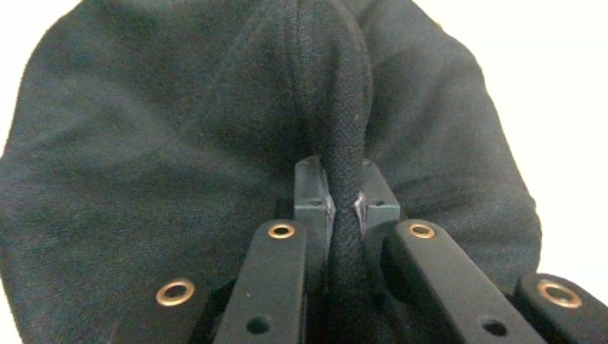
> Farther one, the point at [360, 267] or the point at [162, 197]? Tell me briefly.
The point at [162, 197] is more distant.
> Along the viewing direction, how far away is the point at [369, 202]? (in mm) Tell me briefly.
Somewhere near 83mm.
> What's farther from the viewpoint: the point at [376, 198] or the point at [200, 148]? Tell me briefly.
The point at [200, 148], I'd say.
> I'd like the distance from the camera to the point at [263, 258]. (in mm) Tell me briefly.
Roughly 65mm.
